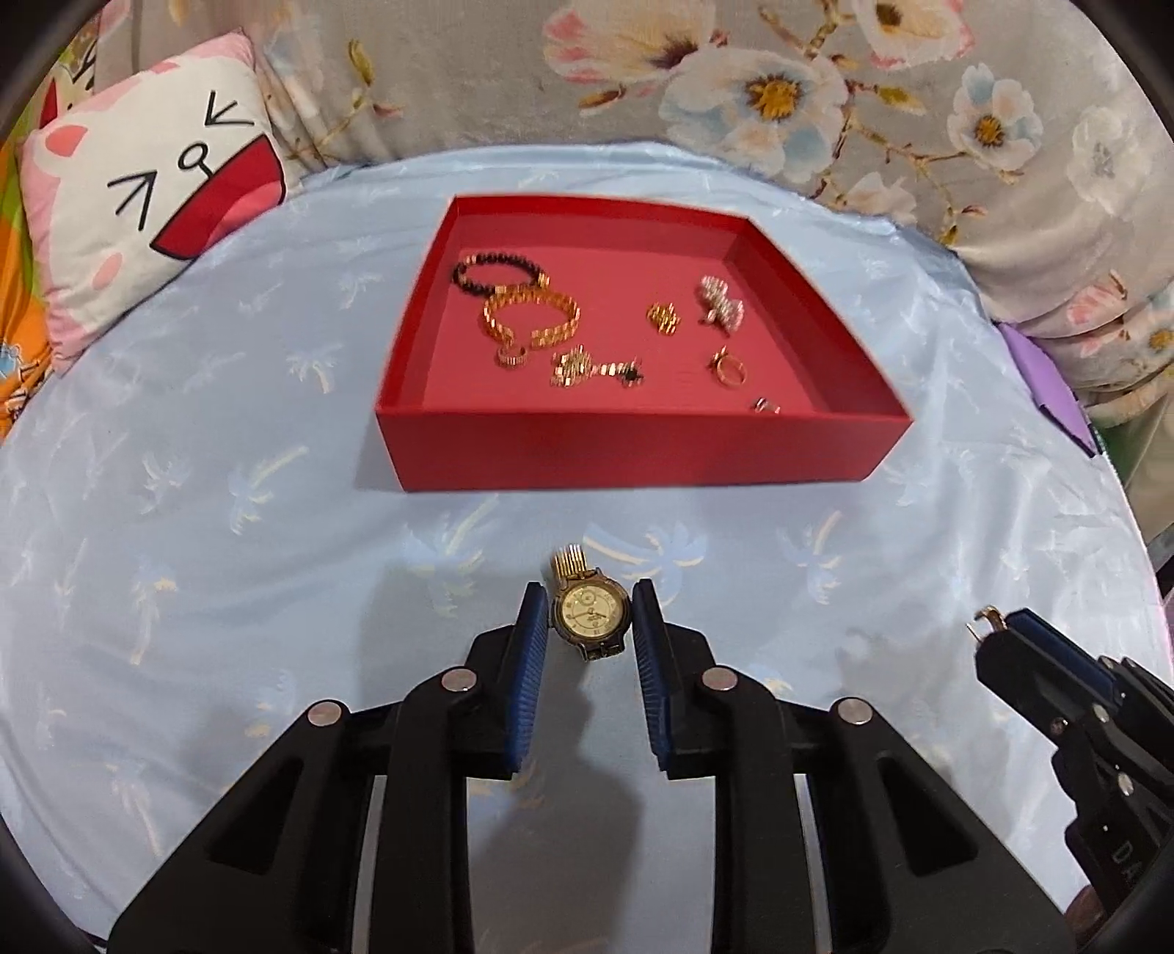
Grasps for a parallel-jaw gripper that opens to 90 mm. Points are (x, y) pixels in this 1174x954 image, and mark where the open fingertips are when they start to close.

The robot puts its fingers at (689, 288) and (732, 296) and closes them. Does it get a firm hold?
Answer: Yes

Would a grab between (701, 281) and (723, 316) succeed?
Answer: No

